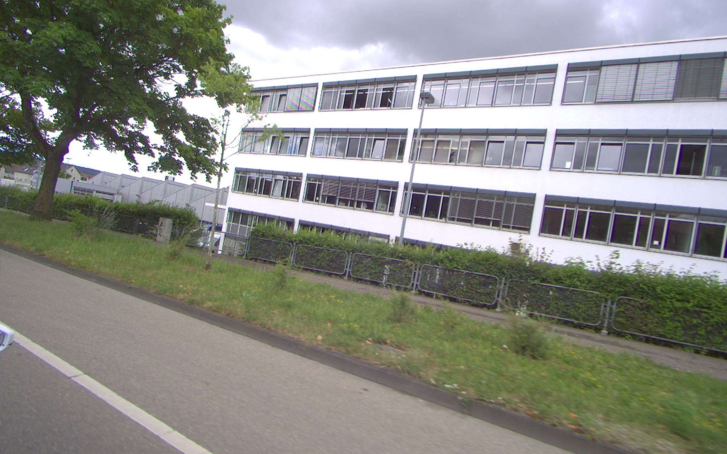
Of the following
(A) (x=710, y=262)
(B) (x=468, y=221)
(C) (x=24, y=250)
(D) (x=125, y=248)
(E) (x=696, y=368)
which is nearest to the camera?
(E) (x=696, y=368)

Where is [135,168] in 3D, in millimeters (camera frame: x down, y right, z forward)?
(-2752, -9548, 15533)

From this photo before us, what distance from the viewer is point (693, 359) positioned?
7370 millimetres

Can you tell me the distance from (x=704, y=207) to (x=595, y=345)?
52.7 ft

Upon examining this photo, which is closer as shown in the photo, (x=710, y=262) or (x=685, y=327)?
(x=685, y=327)

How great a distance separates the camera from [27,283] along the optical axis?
21.5 ft

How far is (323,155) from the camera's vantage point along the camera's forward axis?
30.3 metres

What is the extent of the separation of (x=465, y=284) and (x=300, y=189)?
22.5 m

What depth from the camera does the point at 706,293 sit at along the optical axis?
323 inches

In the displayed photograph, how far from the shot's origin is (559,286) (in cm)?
963

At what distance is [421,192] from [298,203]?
10.4m

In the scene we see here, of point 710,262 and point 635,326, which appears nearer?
point 635,326

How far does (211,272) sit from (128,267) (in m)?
1.61

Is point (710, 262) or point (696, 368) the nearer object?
point (696, 368)

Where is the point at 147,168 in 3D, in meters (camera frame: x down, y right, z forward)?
(-2.44, -8.03, 13.81)

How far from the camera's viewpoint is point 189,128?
574 inches

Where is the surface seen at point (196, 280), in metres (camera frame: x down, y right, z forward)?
(0.83, -3.41, 7.54)

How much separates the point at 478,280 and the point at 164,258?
8288 millimetres

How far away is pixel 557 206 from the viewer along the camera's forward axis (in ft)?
75.4

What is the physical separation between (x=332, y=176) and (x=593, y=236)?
18.9 m

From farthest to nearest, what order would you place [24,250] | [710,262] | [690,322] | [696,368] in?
[710,262], [24,250], [690,322], [696,368]

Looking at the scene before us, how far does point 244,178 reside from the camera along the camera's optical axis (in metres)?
36.4

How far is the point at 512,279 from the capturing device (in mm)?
10510
